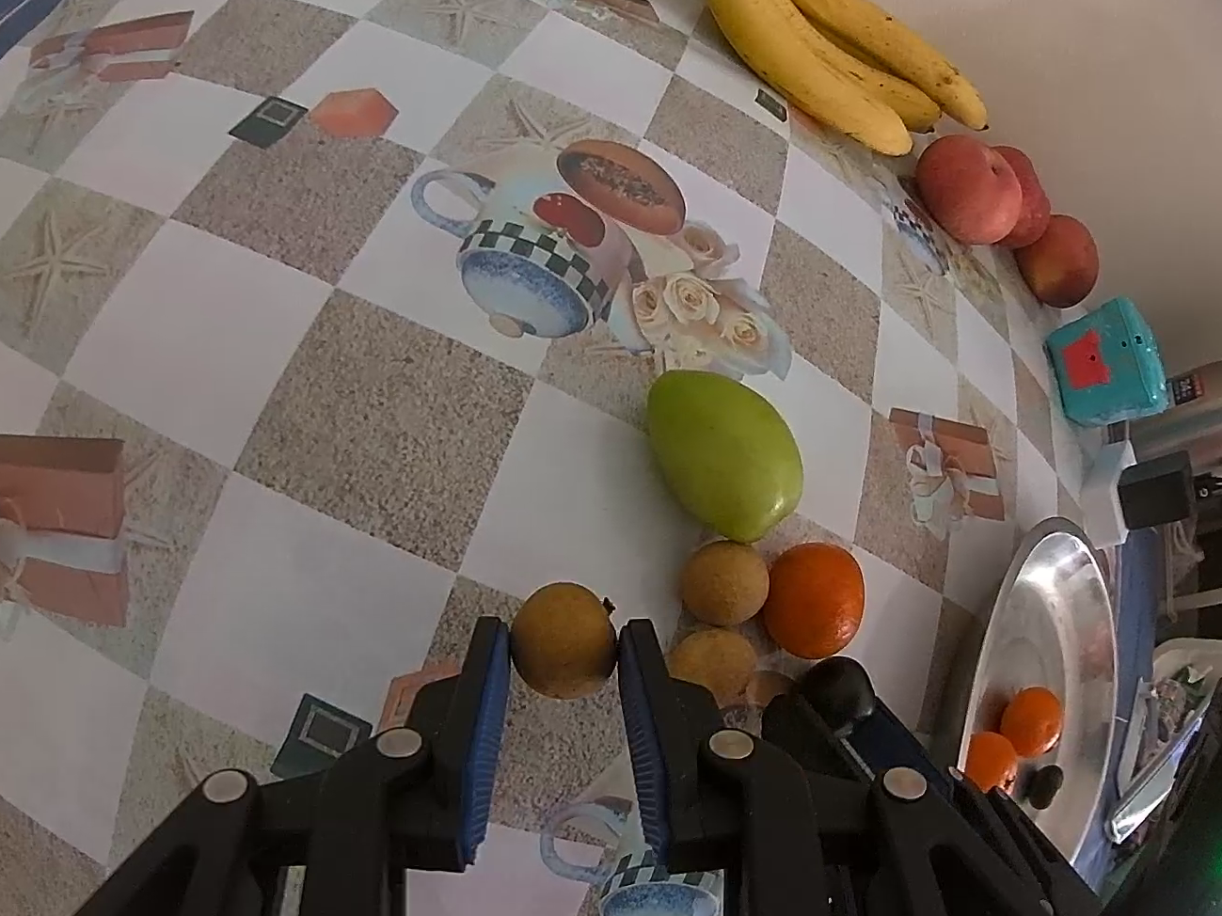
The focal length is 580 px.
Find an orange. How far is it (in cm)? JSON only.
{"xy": [816, 602], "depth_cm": 15.3}
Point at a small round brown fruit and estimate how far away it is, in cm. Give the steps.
Pixel: (559, 632)
Endpoints: (552, 584), (571, 698)
Size in the image = √((571 − 552)² + (698 − 584)²) = 116 px
True size ≈ 2.6 cm
Depth = focal length × true size / size in the image = 580 × 2.6 / 116 = 13.0 cm
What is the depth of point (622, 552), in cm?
16.5
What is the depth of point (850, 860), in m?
0.066
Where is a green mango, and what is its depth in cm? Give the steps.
Pixel: (726, 453)
Endpoints: (662, 374), (780, 521)
Size in the image = √((780 − 662)² + (521 − 374)²) = 189 px
True size ≈ 5.2 cm
Depth = focal length × true size / size in the image = 580 × 5.2 / 189 = 16.0 cm
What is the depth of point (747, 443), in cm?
14.7
